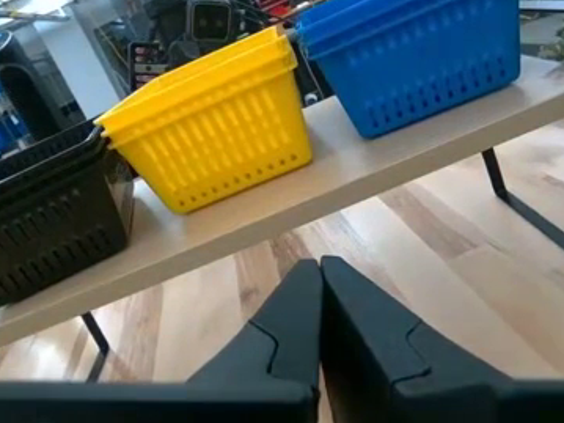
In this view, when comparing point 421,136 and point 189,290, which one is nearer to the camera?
point 421,136

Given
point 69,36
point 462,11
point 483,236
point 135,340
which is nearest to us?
point 462,11

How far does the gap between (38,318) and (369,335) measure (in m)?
0.248

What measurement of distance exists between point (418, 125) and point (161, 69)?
1.162ft

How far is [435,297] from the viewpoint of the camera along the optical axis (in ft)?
1.258

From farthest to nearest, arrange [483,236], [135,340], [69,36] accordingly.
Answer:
[69,36] > [135,340] > [483,236]

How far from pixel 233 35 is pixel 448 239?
0.325 meters

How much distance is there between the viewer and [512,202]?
447 millimetres

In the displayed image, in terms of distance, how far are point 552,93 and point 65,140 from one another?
320mm

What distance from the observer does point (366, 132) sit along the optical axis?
285mm

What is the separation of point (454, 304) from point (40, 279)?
276mm

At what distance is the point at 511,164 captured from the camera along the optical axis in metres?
0.505

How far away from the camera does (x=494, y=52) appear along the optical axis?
10.30 inches

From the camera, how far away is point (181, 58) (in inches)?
20.50

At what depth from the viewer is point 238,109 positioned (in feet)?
0.900

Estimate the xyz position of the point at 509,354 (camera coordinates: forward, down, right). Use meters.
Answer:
(0.313, 0.086, 0.137)

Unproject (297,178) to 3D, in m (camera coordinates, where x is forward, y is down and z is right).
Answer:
(0.283, -0.019, 0.008)

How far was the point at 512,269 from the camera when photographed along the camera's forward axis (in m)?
0.377

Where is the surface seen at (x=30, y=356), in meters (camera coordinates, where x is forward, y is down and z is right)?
(0.537, 0.155, -0.270)

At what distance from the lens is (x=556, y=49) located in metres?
0.279

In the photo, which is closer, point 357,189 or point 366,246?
point 357,189

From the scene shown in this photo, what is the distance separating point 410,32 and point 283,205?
10.8cm
